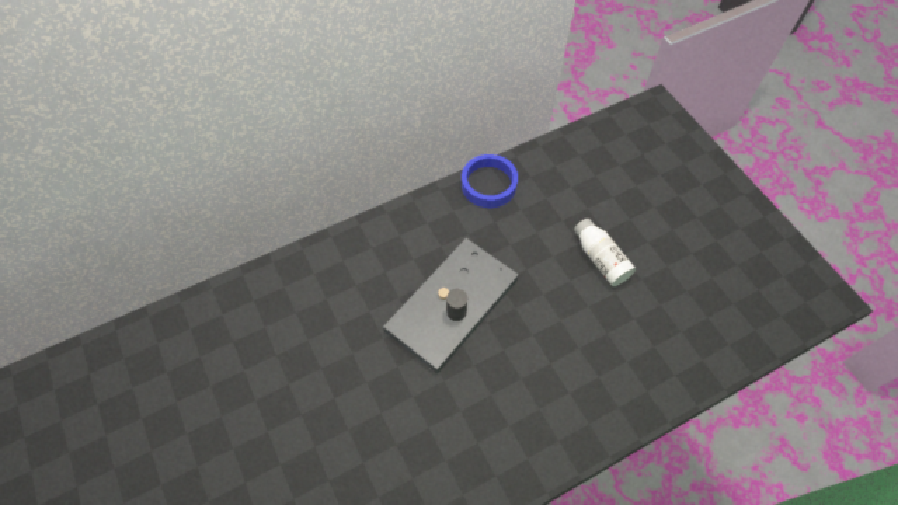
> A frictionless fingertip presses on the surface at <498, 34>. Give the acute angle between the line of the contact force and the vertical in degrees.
about 90°
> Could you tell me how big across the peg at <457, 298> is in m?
about 0.03 m
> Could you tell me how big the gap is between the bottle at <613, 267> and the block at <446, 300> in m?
about 0.11 m
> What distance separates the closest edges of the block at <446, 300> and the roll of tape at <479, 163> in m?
about 0.08 m
